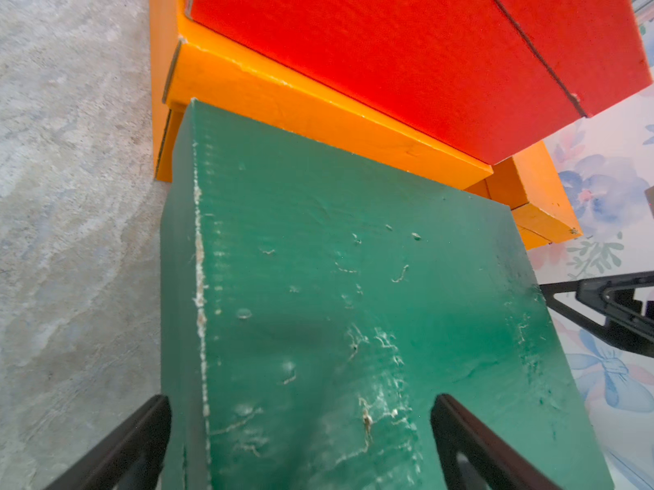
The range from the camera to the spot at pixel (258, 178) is 0.12 m.
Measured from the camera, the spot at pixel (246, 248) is 0.11 m away.
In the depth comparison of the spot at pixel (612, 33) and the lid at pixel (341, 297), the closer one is the lid at pixel (341, 297).
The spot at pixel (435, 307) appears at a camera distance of 0.16 m.
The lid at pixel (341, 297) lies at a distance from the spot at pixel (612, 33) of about 0.22 m.
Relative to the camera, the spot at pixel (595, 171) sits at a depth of 0.60 m.
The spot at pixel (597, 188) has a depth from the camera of 0.59 m.
